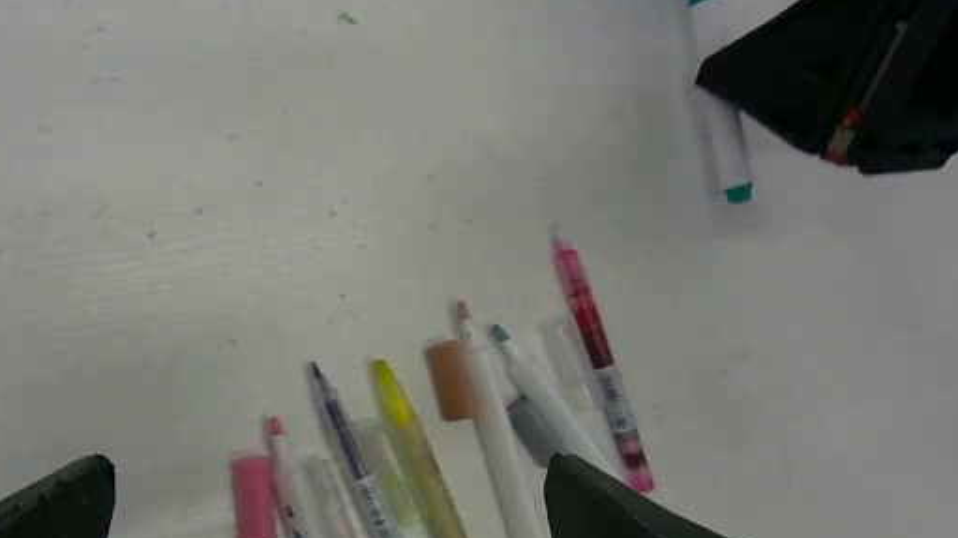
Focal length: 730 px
Q: Fingertips to the pink pen seen at x=619, y=415: how far? No need to be exact.
A: 20 cm
Q: In a straight line, how far is the brown cap seen at x=445, y=357 from the fingertips? No need to be exact.
A: 14 cm
Q: To center the gripper on the yellow pen seen at x=445, y=522, go left or right?
A: right
Q: Along the gripper's pointing direction, how far is the fingertip plane from the yellow pen seen at x=445, y=522? No need to be exact.
A: 6 cm
